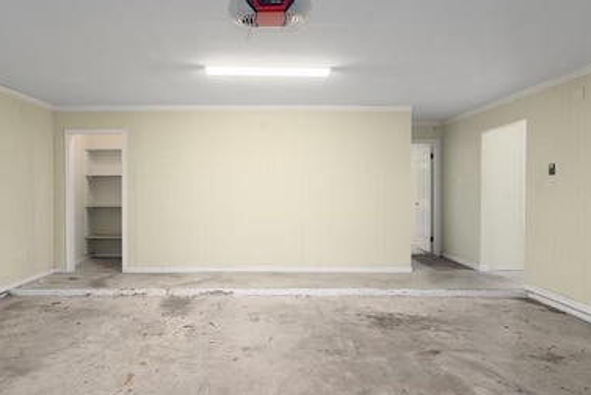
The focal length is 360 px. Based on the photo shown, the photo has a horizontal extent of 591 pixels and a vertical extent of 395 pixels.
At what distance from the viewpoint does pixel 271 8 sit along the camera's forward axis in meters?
1.97

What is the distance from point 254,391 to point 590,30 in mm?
3866

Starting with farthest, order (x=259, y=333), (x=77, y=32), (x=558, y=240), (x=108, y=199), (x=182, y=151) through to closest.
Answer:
(x=108, y=199), (x=182, y=151), (x=558, y=240), (x=259, y=333), (x=77, y=32)

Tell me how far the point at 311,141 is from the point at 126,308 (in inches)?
141

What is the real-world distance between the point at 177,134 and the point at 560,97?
16.6ft

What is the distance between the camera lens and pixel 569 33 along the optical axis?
10.6 feet

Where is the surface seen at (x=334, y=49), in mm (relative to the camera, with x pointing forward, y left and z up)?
(3377, -328, 1379)

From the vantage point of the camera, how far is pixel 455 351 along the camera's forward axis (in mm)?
3241

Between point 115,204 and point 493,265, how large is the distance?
6.74 metres

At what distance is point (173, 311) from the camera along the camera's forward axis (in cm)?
396

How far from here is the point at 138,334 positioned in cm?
330

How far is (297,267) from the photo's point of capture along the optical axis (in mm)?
5784

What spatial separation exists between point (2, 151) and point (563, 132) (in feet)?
22.6

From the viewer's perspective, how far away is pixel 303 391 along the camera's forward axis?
2.49 metres

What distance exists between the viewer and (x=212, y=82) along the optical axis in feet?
14.1

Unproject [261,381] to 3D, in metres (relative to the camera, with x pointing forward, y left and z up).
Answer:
(2.58, 0.27, -1.33)

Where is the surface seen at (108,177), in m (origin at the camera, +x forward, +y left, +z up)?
(6.69, 3.72, 0.39)

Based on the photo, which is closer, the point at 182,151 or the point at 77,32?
the point at 77,32

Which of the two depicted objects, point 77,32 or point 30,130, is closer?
point 77,32

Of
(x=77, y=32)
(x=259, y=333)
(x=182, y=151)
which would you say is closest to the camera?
(x=77, y=32)

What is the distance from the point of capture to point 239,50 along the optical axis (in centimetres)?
331

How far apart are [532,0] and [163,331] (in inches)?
157

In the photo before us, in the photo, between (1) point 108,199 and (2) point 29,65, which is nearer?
(2) point 29,65
